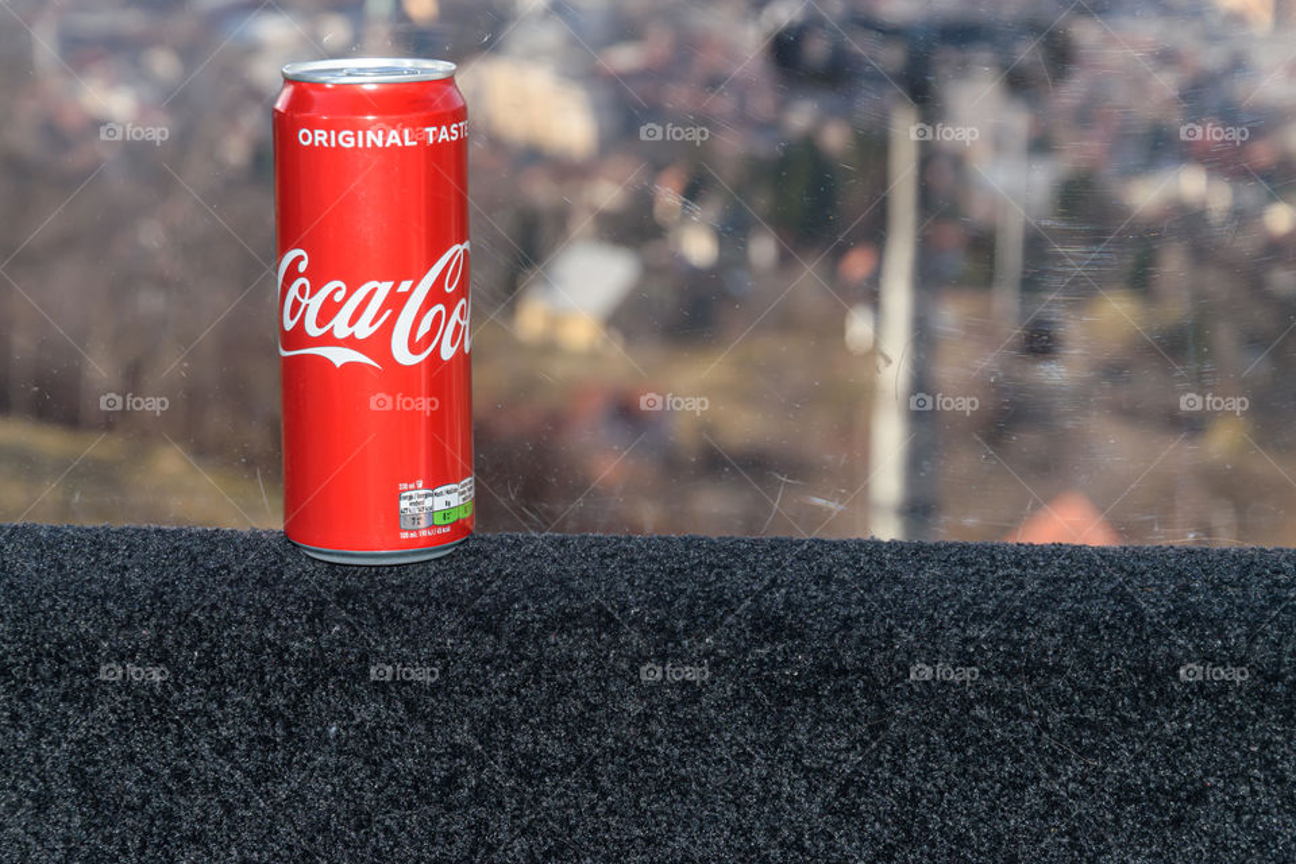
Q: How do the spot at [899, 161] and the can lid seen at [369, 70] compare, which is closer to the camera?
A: The can lid seen at [369, 70]
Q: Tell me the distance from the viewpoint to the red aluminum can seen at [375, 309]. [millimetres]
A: 556 millimetres
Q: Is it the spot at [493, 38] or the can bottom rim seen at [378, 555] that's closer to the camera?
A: The can bottom rim seen at [378, 555]
